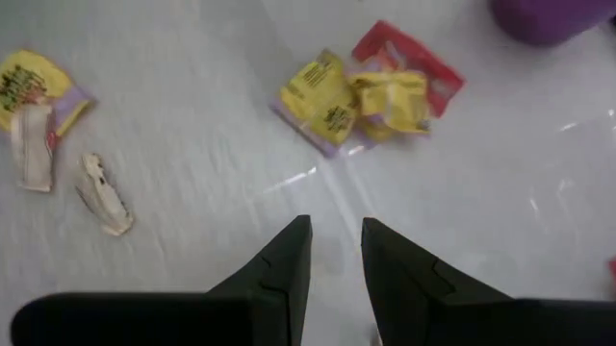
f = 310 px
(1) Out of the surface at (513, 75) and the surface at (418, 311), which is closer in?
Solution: surface at (418, 311)
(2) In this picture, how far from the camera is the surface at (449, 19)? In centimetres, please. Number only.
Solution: 33.2
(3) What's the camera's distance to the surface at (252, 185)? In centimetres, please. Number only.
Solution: 28.3
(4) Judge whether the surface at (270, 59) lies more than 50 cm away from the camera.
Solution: no
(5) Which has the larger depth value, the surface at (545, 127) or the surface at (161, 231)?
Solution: surface at (545, 127)
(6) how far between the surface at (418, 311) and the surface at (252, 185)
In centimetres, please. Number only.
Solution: 23.1
